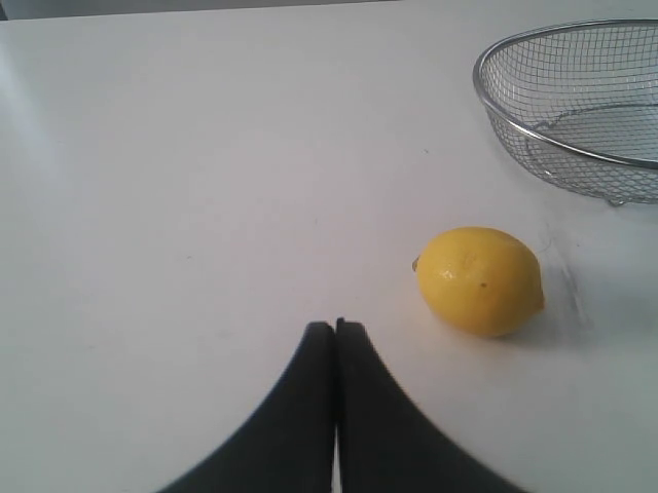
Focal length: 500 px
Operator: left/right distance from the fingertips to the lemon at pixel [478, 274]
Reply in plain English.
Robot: 6.9 centimetres right, more or less.
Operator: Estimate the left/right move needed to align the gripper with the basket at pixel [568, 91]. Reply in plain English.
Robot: Approximately 20.5 centimetres right.
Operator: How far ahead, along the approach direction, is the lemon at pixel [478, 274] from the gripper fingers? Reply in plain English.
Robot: That'd be 11.3 centimetres.
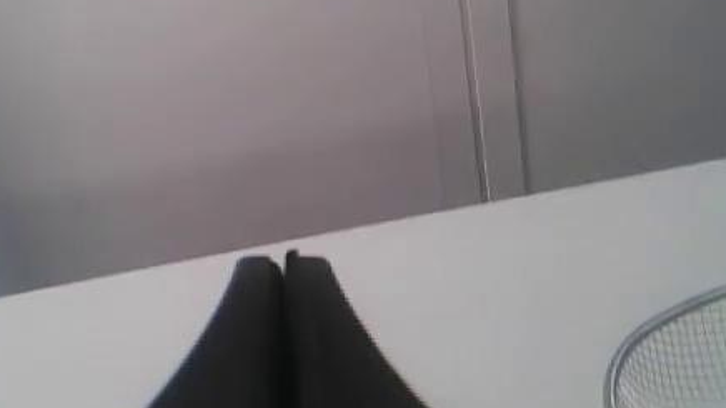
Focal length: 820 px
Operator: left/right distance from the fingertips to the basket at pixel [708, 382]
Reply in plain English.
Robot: 24.6 centimetres right, more or less.
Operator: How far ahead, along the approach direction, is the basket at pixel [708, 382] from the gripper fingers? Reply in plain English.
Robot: That'd be 28.3 centimetres.
